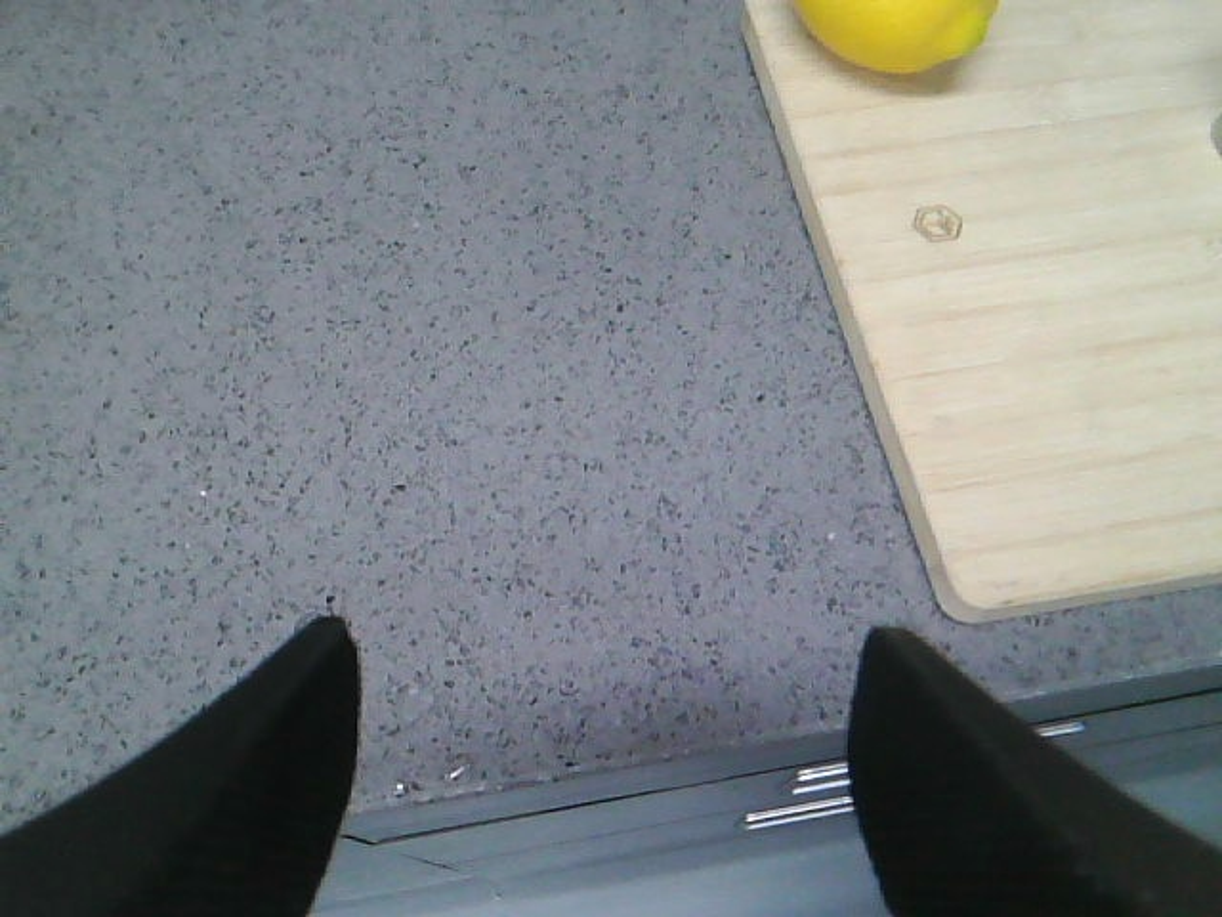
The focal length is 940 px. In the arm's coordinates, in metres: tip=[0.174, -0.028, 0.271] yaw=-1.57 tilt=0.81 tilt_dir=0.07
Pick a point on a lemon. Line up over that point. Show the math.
Lemon: pixel (892, 37)
Going straight down, the gripper lands at: (631, 798)
Offset right in the image ≈ 0.092 m
Offset up in the image ≈ 0.256 m
Image right, in the arm's axes = (cos(yaw), sin(yaw)) = (cos(-1.57), sin(-1.57)) = (0.001, -1.000)
Image up, in the arm's axes = (-sin(yaw), cos(yaw)) = (1.000, 0.001)
Move = offset right × image right + offset up × image up = 0.092 × (0.001, -1.000) + 0.256 × (1.000, 0.001) = (0.256, -0.092) m
Target = tip + move = (0.174, -0.028) + (0.256, -0.092) = (0.430, -0.120) m
Distance to move = √(0.256² + (-0.092)²) = 0.272 m
Lined up before the move (within 0.02 m)? 0.272 ≥ 0.02, so no
